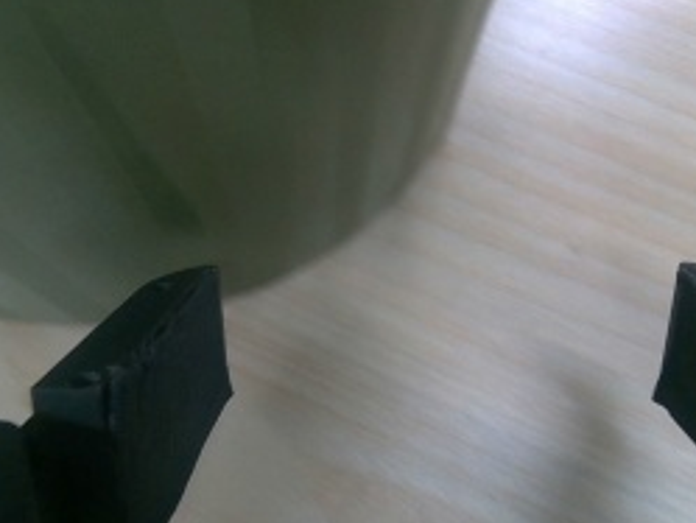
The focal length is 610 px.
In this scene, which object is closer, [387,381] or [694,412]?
[694,412]

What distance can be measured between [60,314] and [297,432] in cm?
4.8

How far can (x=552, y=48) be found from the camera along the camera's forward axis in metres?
0.16

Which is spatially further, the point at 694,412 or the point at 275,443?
the point at 275,443

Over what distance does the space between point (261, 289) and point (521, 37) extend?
9.8cm

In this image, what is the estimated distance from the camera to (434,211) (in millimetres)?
136

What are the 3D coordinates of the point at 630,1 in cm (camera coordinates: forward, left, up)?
(16.6, -8.0, 7.4)

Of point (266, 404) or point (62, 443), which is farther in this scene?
point (266, 404)

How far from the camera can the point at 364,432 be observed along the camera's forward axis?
11.5 cm

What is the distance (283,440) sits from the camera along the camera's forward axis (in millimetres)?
115

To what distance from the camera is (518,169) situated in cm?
14.1

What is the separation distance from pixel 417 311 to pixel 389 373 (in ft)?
0.05

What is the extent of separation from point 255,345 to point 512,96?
8.8 cm

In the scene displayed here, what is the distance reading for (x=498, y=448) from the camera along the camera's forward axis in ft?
0.37

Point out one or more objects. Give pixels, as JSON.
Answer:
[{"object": "bucket", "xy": [121, 74]}]

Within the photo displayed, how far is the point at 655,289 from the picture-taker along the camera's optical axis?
0.13 metres

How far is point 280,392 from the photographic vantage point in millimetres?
119

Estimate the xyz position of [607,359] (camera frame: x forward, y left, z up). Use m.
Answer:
(0.120, -0.053, -0.020)
